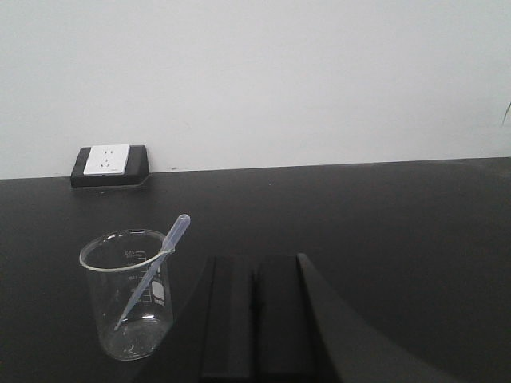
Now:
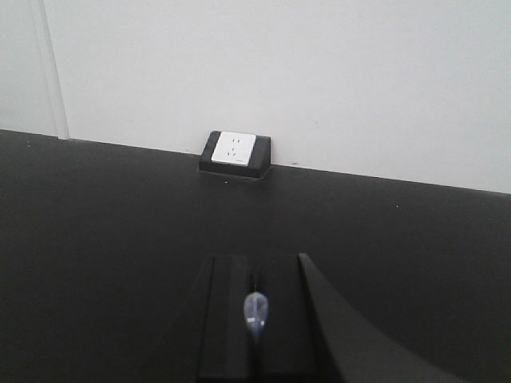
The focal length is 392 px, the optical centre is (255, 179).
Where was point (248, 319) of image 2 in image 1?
moved
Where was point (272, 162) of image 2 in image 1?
[151, 170]
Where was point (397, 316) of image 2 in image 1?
[276, 254]
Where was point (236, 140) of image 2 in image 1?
[109, 152]
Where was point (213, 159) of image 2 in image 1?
[86, 172]
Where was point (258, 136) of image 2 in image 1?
[131, 146]
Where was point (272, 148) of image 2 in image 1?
[149, 157]
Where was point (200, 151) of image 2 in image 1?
[70, 170]
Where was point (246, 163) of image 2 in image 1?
[122, 171]
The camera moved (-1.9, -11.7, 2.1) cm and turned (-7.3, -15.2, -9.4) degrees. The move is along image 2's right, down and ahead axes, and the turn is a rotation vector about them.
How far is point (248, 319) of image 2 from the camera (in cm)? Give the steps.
Same point in image 1: it moved, so can't triangulate
Depth by eye ~ 8.9 cm
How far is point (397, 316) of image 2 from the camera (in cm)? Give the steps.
Same point in image 1: (276, 254)
Lens distortion: small
With the camera's turn undone = (276, 254) rotated by (7.3, 15.2, 9.4) degrees = (374, 217)
Shift in y = 217 - 316 = -99 px
Pixels from centre = 217 - 179 = 38 px
Depth = (focal length * move down - pixels from centre * move ahead) / shift = (392 * (-11.7) - 38 * 2.1) / (-99) = (-4586.4 - 79.8) / (-99) = -4666.2 / (-99) = 47.1 cm
